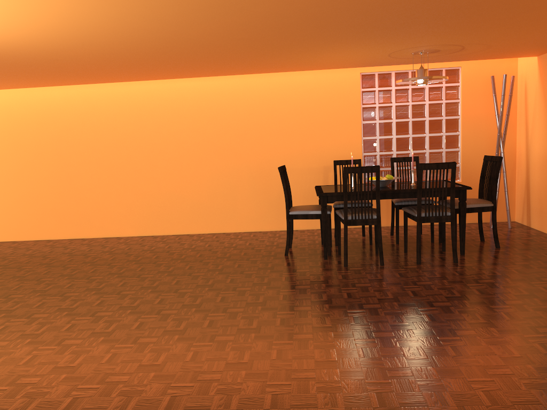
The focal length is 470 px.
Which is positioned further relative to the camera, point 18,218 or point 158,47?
point 18,218

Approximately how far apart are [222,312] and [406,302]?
1.14 meters

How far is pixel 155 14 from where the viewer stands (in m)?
2.47

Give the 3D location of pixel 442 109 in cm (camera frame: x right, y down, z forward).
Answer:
(185, -105, 518)

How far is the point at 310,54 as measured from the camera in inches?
153

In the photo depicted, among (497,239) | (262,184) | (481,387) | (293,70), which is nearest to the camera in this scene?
(481,387)

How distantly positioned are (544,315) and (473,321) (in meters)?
0.41

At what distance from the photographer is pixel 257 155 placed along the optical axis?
17.6 ft

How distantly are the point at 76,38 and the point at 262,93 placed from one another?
2599mm

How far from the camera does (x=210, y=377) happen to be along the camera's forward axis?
2.11m

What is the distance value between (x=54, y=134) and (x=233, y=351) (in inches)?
164

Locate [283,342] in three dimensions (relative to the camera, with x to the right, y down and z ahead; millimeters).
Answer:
(54, 708, 2440)

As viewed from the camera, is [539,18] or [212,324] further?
[539,18]

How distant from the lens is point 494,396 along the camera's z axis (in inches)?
72.8

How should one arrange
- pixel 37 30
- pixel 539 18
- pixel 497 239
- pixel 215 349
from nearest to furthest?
pixel 215 349
pixel 37 30
pixel 539 18
pixel 497 239

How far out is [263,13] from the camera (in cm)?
255

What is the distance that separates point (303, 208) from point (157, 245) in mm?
1703

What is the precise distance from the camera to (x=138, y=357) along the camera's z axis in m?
2.36

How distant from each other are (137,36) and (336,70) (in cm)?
275

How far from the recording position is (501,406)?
5.83 feet

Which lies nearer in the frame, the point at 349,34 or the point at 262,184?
the point at 349,34

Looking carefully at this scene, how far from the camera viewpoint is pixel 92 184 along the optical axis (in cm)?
552

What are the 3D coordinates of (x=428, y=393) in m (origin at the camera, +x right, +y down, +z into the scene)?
(0.62, 0.75, 1.89)
